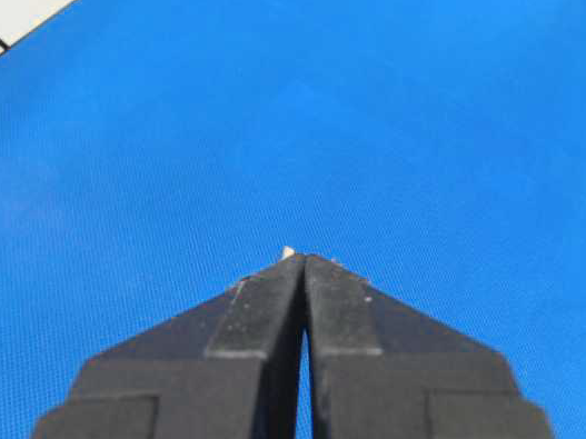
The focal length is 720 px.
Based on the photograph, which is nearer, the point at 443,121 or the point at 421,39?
the point at 443,121

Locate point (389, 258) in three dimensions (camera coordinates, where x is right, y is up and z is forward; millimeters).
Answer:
(39, -16, 288)

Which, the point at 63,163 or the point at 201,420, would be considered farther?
the point at 63,163

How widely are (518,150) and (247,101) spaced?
13.2 cm

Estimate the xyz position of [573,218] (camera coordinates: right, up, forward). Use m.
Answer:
(0.127, 0.001, 0.325)

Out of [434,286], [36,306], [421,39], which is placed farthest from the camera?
[421,39]

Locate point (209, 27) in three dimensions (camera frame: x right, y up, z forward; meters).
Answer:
(-0.041, 0.094, 0.358)

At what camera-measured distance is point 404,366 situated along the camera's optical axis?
9.0 centimetres

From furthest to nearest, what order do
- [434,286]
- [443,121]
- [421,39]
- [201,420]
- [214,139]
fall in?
[421,39]
[443,121]
[214,139]
[434,286]
[201,420]

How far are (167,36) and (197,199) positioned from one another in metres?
0.101

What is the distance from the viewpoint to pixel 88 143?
29.5cm

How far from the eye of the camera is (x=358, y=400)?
0.082 meters

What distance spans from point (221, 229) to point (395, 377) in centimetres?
20.0

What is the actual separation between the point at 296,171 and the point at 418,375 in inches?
8.90

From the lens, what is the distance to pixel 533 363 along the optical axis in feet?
0.884

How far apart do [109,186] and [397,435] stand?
8.90 inches

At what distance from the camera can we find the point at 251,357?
9.5 centimetres

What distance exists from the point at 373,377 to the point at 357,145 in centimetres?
24.6

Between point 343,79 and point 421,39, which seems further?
point 421,39

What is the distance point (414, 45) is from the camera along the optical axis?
383 millimetres

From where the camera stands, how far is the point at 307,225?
0.955ft

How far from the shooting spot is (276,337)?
0.346 ft

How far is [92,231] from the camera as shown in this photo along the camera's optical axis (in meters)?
0.269
